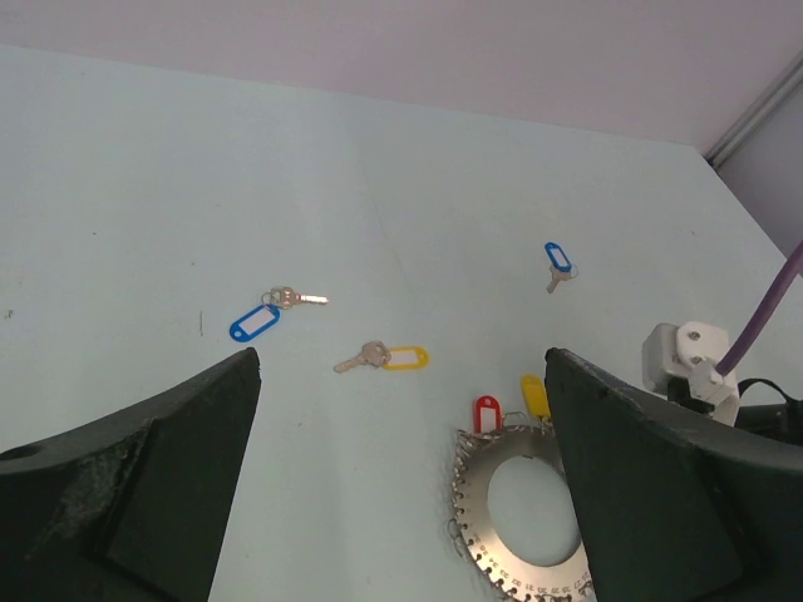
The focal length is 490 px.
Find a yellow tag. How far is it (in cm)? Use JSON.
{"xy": [405, 358], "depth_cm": 45.7}
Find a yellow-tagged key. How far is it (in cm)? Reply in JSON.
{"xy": [533, 389], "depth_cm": 47.6}
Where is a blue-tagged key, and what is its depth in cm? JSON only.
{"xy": [257, 320], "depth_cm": 43.5}
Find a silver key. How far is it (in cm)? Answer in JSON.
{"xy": [374, 354], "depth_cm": 44.9}
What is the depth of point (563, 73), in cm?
72.6
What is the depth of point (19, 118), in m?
0.49
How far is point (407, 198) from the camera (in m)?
0.59
